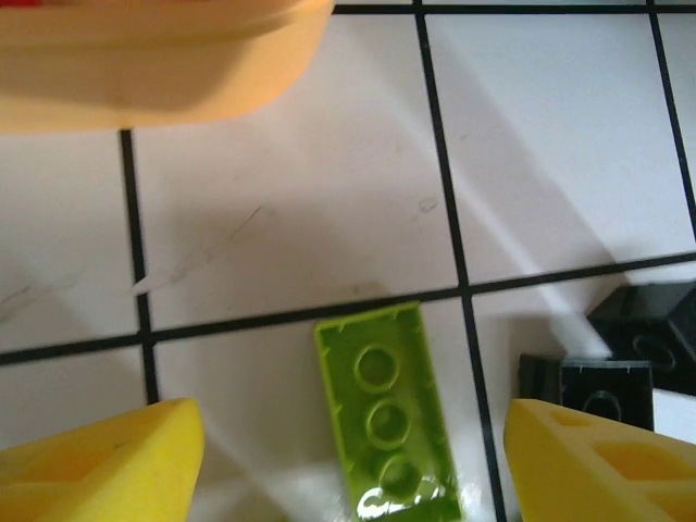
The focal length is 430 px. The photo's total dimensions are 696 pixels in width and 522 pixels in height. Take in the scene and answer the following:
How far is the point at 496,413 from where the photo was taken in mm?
141

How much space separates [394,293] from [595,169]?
0.091 meters

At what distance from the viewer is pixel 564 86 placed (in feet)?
0.521

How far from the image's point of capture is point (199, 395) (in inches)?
4.89

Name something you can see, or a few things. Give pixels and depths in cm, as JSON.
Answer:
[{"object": "lime brick", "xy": [386, 419], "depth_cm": 12.3}, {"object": "orange tub", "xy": [163, 65], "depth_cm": 8.2}]

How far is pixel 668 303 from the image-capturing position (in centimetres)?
12.6

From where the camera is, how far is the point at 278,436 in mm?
127

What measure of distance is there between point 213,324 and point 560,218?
123 mm

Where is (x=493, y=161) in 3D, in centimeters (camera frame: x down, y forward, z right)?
(-3.6, 15.0, 5.1)

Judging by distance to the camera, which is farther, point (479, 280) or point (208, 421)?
point (479, 280)

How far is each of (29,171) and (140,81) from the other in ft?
0.190

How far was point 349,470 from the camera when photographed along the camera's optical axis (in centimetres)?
11.8

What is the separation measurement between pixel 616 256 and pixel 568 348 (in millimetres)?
39

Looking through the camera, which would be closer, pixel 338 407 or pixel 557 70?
pixel 338 407

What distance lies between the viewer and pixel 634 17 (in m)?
0.168

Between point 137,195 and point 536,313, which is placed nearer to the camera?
point 137,195

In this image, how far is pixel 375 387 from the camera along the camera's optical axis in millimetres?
122

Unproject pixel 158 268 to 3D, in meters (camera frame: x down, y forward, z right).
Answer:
(0.001, 0.125, -0.055)
